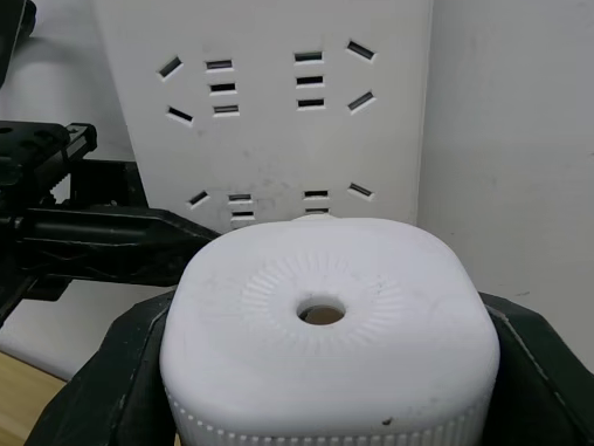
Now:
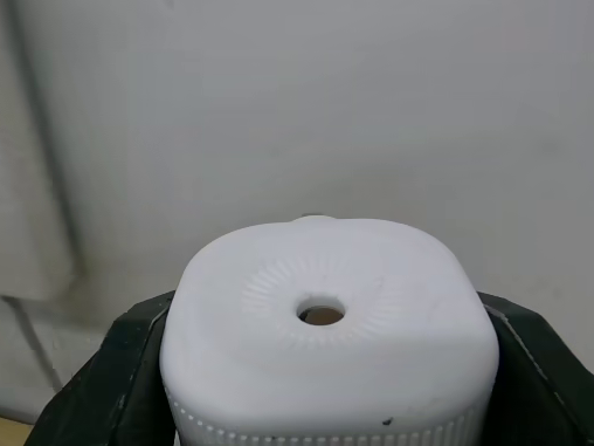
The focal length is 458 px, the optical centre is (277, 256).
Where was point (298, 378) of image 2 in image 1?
moved
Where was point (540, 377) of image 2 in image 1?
on the gripper
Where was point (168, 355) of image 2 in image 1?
on the gripper
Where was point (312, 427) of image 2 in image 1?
moved
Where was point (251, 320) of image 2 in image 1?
moved
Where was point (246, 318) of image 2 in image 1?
moved
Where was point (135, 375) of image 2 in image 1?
on the gripper
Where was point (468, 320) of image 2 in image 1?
on the gripper
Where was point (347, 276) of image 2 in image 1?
moved
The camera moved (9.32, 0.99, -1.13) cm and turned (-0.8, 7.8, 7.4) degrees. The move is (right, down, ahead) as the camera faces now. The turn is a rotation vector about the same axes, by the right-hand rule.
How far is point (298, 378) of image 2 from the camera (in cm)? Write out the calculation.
In image 1: it moved, so can't triangulate
Depth by eye ≈ 6.4 cm
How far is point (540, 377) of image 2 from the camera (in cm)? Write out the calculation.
In image 1: it moves with the camera, so can't triangulate
Depth by eye ≈ 6.4 cm
